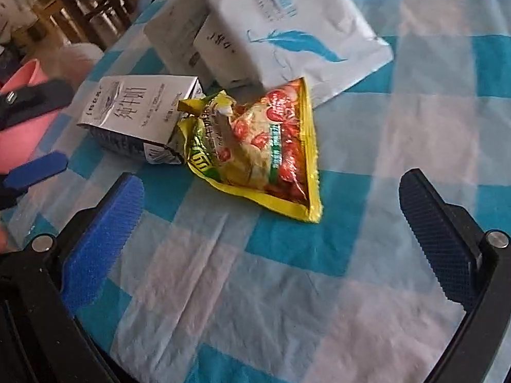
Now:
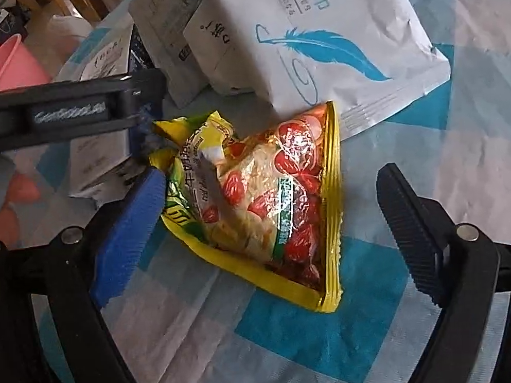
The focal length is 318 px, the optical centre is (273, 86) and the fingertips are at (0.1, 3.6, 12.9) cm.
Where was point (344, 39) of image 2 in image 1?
[309, 35]
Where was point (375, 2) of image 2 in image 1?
[329, 8]
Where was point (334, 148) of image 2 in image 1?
[307, 108]
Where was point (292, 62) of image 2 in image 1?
[273, 53]
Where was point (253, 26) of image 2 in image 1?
[245, 32]
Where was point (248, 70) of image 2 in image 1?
[244, 63]
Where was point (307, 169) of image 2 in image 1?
[289, 120]
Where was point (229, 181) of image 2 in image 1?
[237, 125]
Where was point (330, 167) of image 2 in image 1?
[305, 121]
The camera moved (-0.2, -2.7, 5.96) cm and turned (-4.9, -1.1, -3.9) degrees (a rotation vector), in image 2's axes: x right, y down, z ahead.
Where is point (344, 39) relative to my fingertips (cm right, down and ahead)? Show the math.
In image 1: (309, 35)
Lens distortion: small
Corrected for the turn = (309, 35) rotated by (4.9, 1.1, 3.9) degrees = (320, 9)
Disparity in y = 9 - 39 = -30 px
Pixels from centre = 9 - 86 = -77 px
Depth = (focal length · move down - pixels from centre · move ahead) / disparity = (318 · (-2.7) - (-77) · 5.96) / (-30) = (-858.6 - (-458.92)) / (-30) = -399.68 / (-30) = 13.3 cm
Right of the camera = (x - centre x) · depth / focal length = (344 - 273) · 13.3 / 318 = 3.0 cm
Down from the camera = (y - centre y) · depth / focal length = (39 - 86) · 13.3 / 318 = -2.0 cm
Offset = (right, down, depth) - fingertips = (3.0, -2.0, 13.3) - (0.1, 3.6, 12.9) = (2.9, -5.6, 0.4) cm
Between the fingers? no
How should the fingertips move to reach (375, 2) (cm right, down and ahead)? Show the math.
In image 1: (329, 8)
Lens distortion: too large to triangulate
Estimated depth ≈ 13.7 cm
Right of the camera ≈ 4.7 cm
Down from the camera ≈ -3.8 cm
Offset = (right, down, depth) - fingertips = (4.7, -3.8, 13.7) - (0.1, 3.6, 12.9) = (4.6, -7.4, 0.8) cm
Between the fingers? no
